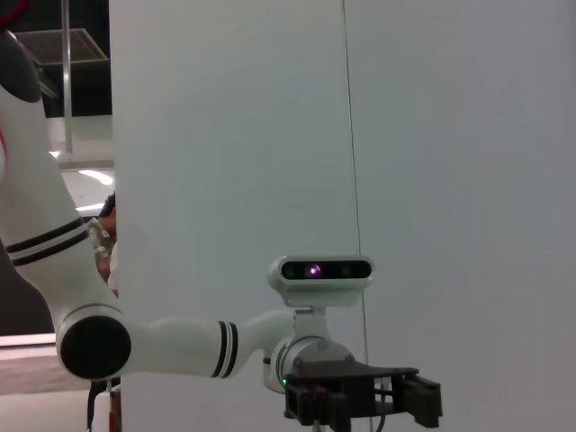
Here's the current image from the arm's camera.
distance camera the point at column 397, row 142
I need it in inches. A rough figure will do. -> 32 inches.
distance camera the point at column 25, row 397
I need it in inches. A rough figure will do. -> 121 inches.
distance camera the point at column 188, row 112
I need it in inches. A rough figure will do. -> 34 inches.
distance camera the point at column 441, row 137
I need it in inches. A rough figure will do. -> 32 inches.
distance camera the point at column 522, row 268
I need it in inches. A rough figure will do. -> 31 inches.
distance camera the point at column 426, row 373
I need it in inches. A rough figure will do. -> 31 inches.
